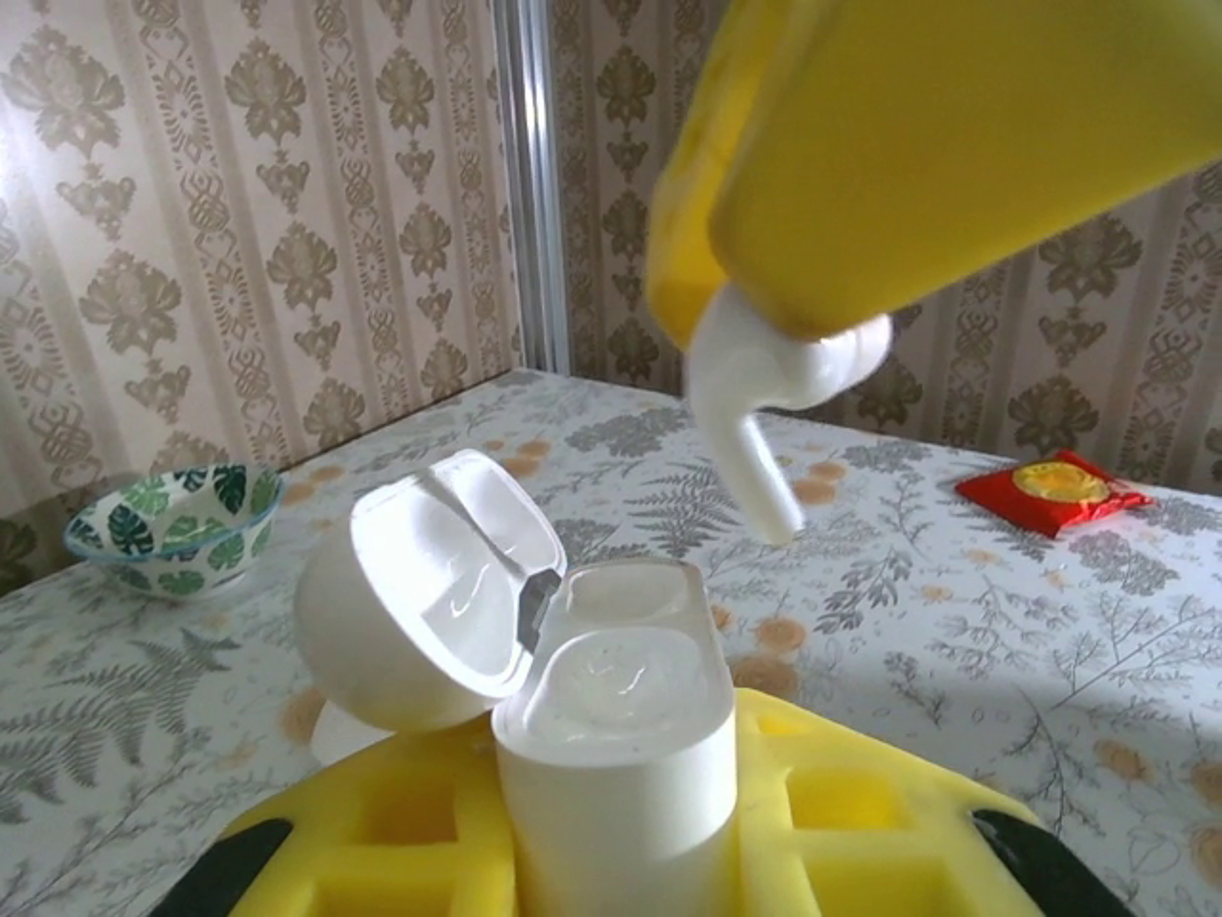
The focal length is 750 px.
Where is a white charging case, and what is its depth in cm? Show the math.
Pixel: (621, 755)
Edge pixels: (303, 576), (733, 803)
Apparent size = √((733 − 303)² + (803 − 576)²) = 486 px
Real size ≈ 3.9 cm
Depth = focal length × real size ÷ apparent size = 750 × 3.9 ÷ 486 = 6.0 cm
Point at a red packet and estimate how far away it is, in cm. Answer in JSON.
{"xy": [1049, 488], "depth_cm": 52.2}
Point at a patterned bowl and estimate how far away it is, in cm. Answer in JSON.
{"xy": [168, 526], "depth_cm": 50.3}
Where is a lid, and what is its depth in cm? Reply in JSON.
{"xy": [430, 595], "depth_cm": 6.4}
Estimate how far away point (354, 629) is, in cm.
5.5
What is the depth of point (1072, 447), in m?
0.629
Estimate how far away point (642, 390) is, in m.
0.782
